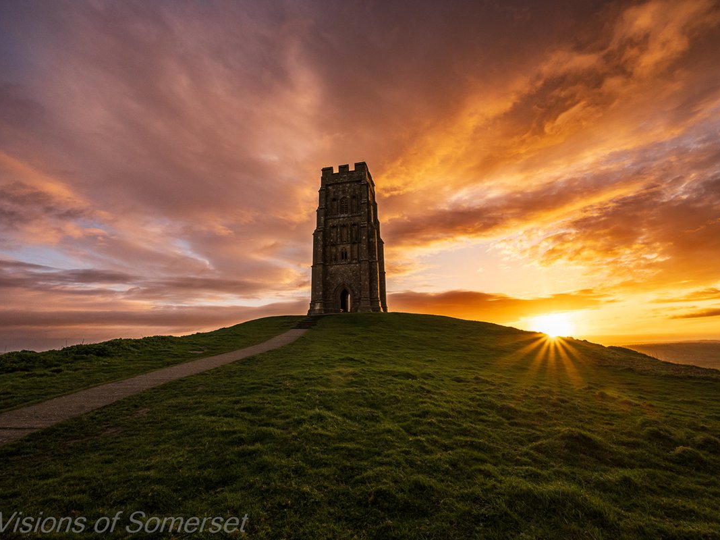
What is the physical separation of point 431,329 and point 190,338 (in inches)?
980

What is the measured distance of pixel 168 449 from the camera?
26.1 feet

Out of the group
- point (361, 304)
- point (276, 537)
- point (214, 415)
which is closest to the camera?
point (276, 537)

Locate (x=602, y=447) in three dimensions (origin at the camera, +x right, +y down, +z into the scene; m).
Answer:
(7.20, 5.31, 9.44)

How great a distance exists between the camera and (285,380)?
1446 centimetres

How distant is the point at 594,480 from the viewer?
765 centimetres

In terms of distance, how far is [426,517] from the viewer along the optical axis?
5.97 m

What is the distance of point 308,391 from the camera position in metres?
13.0

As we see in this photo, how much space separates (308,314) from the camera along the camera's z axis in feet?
165

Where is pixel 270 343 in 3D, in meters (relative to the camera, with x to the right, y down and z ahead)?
(-7.72, 6.46, 27.54)

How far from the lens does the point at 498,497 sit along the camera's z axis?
6.58m

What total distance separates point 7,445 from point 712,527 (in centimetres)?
1579

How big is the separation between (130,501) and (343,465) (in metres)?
4.24

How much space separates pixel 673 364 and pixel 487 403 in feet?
80.6

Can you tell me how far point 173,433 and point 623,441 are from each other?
1387cm

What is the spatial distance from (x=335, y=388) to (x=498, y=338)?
82.9 feet

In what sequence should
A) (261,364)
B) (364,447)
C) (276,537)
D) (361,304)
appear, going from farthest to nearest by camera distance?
(361,304) > (261,364) > (364,447) > (276,537)

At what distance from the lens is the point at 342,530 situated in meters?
5.53

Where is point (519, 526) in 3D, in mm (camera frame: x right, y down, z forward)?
(2965, 4777, 5883)

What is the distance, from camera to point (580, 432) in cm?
979

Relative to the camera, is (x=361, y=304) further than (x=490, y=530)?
Yes

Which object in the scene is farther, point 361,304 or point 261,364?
point 361,304

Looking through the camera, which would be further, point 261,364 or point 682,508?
point 261,364
